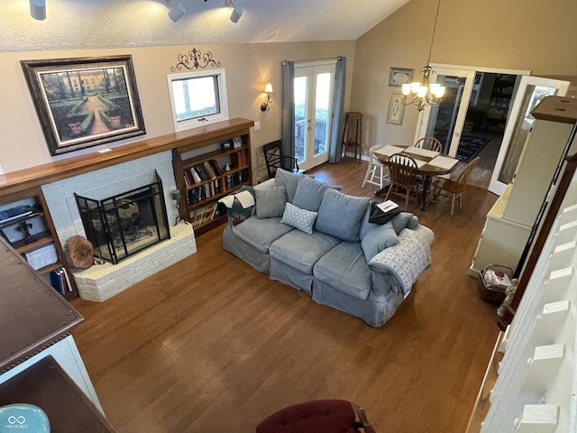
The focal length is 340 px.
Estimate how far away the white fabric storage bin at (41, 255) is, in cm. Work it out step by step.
Endpoints: (28, 262), (56, 251)
Actual size ~ 30.0 cm
Size in the image = sqrt((56 - 28)**2 + (262 - 251)**2) = 30 px
Distance = focal length * actual size / size in the image = 340 * 30.0 / 30 = 340.0 cm
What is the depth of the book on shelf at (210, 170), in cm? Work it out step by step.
Endpoints: (205, 161), (213, 178)
Actual size ~ 26.1 cm
Size in the image = sqrt((213 - 205)**2 + (178 - 161)**2) = 19 px
Distance = focal length * actual size / size in the image = 340 * 26.1 / 19 = 467.1 cm
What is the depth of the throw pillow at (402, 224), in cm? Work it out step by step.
Endpoints: (392, 226), (417, 217)
Actual size ~ 27.3 cm
Size in the image = sqrt((417 - 392)**2 + (226 - 217)**2) = 27 px
Distance = focal length * actual size / size in the image = 340 * 27.3 / 27 = 343.8 cm
